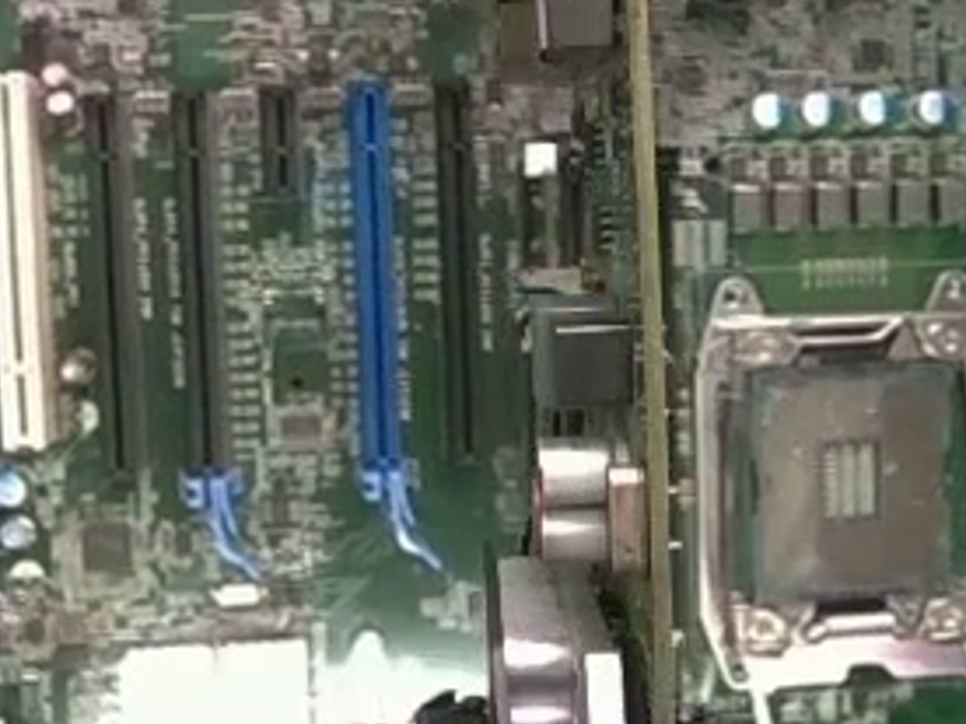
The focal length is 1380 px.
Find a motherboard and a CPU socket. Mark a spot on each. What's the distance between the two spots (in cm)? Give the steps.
Motherboard: pixel (239, 215), depth ≈ 32.8 cm
CPU socket: pixel (845, 431), depth ≈ 34.1 cm
Offset across the image ≈ 15.6 cm
Depth offset = 34.1 - 32.8 = 1.3 cm
Total distance = sqrt(offset across the image^2 + depth offset^2) = sqrt(15.6^2 + 1.3^2) = 15.7 cm
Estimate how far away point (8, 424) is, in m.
0.312
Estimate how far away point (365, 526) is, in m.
0.334
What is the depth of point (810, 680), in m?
0.334
